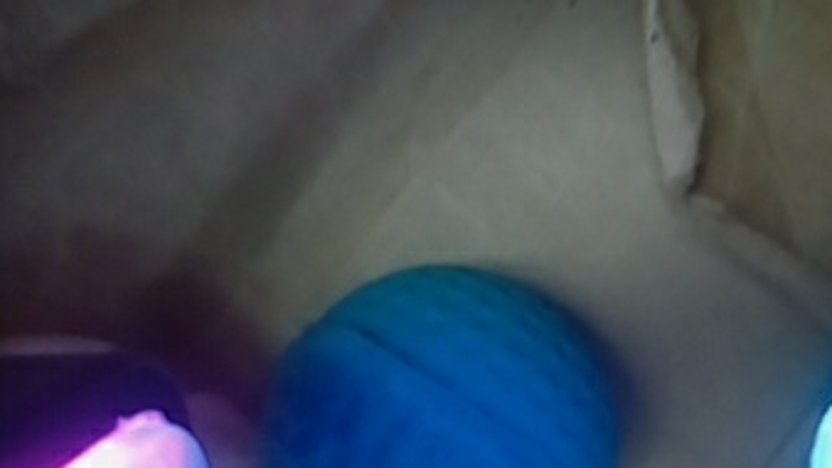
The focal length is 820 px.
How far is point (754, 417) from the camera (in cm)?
10.7
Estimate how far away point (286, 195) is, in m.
0.121
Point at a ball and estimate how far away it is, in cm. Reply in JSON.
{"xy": [441, 444], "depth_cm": 8.2}
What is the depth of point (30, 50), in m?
0.085
